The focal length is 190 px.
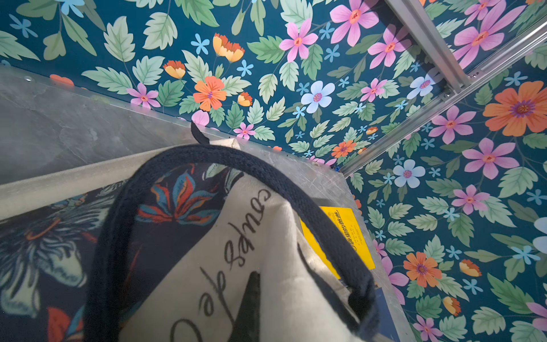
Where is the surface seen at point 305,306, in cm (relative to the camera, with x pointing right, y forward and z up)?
(1.5, 6.9, -4.5)

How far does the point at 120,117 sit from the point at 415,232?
0.798 metres

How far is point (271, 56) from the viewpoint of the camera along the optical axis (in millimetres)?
389

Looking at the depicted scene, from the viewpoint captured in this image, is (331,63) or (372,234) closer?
(331,63)

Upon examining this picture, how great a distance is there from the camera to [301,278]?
79 millimetres

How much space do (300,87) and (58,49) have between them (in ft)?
1.474

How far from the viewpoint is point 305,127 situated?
1.824 feet

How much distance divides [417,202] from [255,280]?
67.3 cm

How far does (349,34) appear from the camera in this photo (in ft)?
1.251

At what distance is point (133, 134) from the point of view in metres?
0.364

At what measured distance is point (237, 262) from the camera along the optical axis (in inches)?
4.75

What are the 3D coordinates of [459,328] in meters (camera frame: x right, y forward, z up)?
(0.480, 0.468, -0.357)

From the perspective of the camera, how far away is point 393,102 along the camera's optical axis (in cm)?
53.7

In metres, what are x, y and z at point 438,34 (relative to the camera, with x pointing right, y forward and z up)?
(0.340, 0.371, 0.252)

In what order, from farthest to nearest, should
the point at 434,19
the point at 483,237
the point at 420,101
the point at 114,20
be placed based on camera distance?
the point at 420,101 > the point at 483,237 > the point at 434,19 > the point at 114,20

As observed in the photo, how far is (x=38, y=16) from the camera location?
0.928ft

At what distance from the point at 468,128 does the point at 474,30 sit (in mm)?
219

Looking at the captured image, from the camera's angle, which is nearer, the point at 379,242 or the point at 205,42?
the point at 205,42

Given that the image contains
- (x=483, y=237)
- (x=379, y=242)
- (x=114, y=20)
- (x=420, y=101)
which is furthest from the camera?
(x=379, y=242)

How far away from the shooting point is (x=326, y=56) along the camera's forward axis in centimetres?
40.7

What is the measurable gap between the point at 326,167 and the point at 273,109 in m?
0.325

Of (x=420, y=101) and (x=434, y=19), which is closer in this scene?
(x=434, y=19)

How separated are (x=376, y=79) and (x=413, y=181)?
12.63 inches
